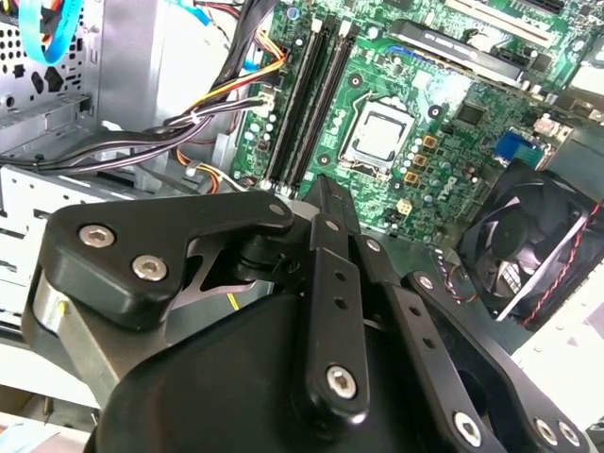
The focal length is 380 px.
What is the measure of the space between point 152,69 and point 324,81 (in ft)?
0.524

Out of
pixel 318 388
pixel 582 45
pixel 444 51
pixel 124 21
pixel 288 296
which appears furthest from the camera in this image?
pixel 124 21

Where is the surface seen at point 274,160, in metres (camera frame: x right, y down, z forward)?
(-0.024, -0.057, 0.342)

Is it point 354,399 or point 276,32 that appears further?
point 276,32

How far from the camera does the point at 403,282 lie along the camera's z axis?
12.1 centimetres

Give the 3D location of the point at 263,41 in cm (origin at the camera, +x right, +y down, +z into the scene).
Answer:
(-2.7, -13.0, 26.7)

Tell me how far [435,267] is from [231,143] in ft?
0.771

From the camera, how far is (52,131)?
1.008ft

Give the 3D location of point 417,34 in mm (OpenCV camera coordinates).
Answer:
(74, -120, 236)

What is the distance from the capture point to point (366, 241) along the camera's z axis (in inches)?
5.09

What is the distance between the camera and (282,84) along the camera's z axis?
31.8 centimetres

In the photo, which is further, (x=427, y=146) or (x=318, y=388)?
(x=427, y=146)

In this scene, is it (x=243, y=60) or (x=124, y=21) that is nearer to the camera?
(x=243, y=60)

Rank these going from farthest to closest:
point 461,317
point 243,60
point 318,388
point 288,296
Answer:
point 243,60 > point 461,317 > point 288,296 > point 318,388

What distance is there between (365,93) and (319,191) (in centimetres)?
19.7

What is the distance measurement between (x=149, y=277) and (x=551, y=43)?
0.347m

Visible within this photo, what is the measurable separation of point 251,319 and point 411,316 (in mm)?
40

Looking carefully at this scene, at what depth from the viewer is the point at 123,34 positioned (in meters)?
0.326

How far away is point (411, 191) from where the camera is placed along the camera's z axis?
1.195ft

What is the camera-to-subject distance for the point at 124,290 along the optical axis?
68 mm

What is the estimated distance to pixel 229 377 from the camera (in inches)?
2.58

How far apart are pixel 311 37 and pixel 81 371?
0.924ft

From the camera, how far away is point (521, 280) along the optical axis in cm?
25.2
